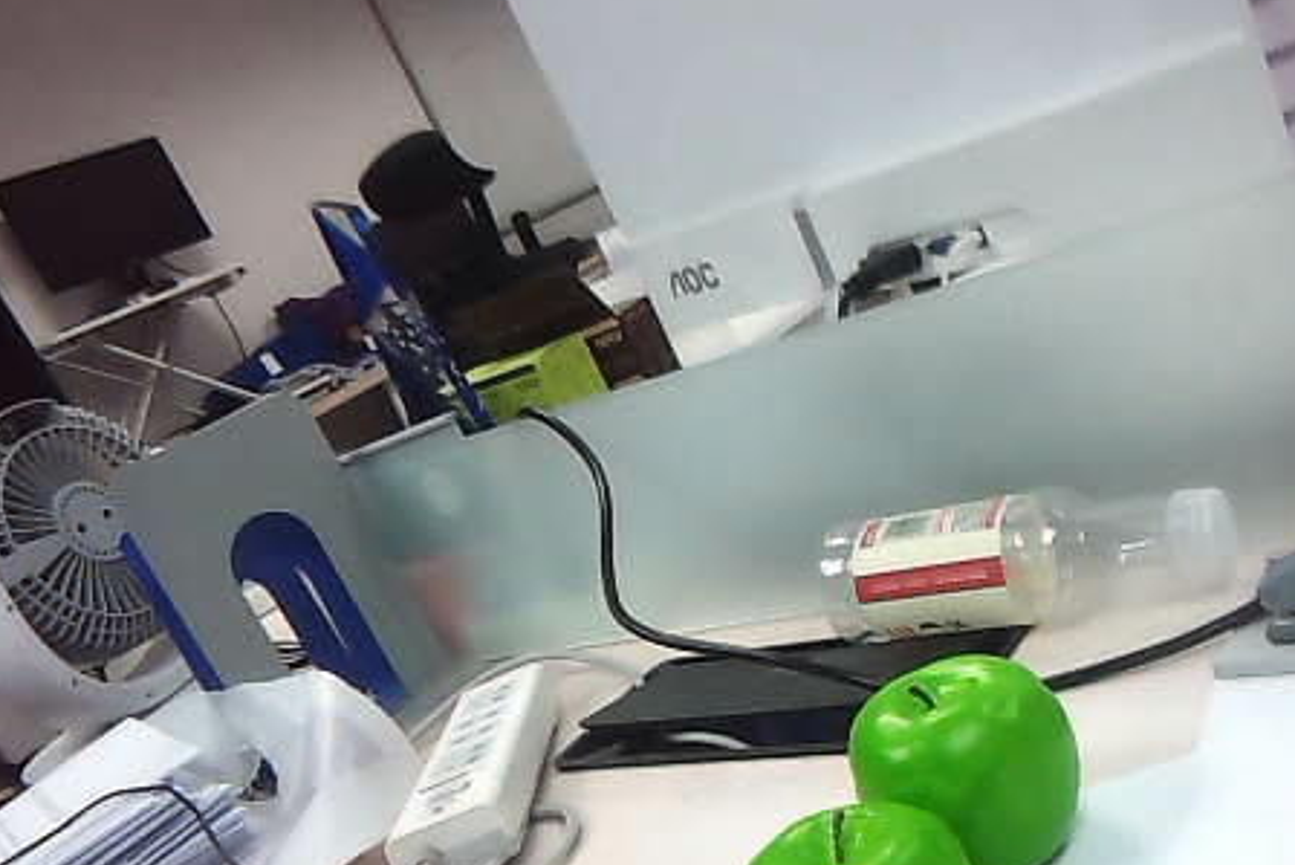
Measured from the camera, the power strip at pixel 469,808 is 63 centimeters away.
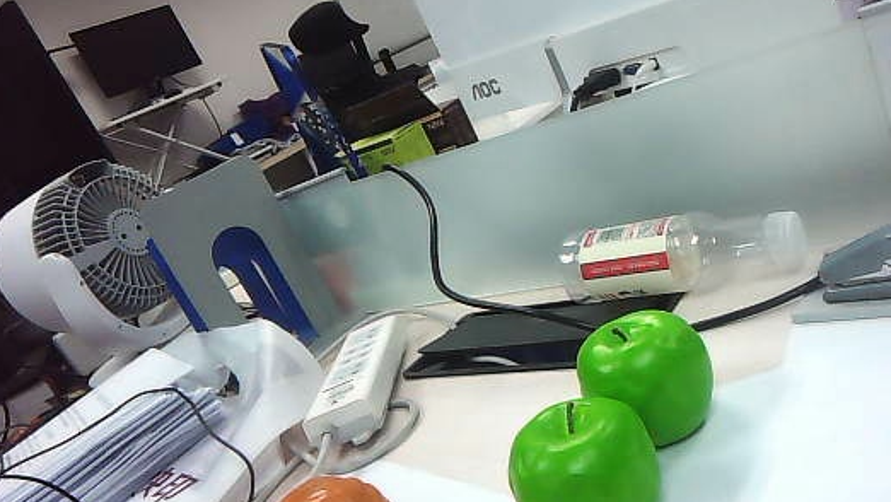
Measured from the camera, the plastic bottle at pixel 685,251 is 62 centimeters away.
